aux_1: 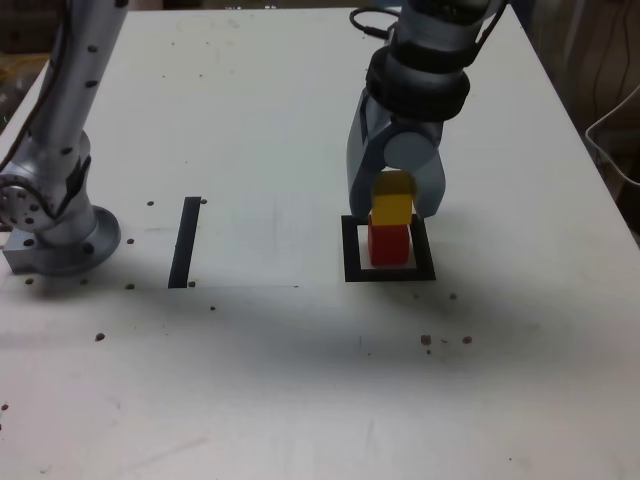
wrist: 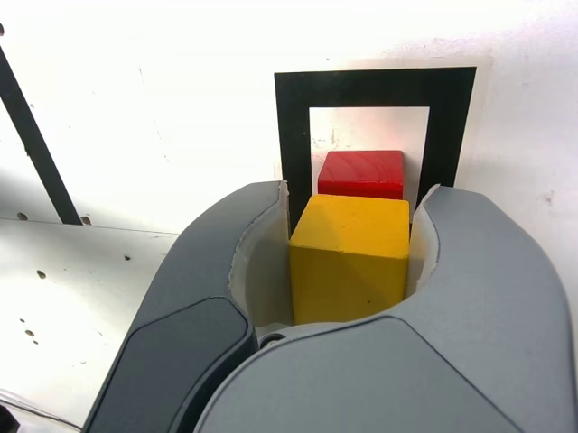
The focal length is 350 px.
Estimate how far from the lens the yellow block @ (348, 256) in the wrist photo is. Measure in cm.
11.2 centimetres.
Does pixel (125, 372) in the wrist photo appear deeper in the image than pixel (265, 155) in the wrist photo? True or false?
False.
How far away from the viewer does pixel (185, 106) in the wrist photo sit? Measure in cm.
20.6 centimetres.
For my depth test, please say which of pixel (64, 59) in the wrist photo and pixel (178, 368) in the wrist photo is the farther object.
Pixel (64, 59) in the wrist photo.
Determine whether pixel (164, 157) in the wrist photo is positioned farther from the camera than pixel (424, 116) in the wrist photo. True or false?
True.
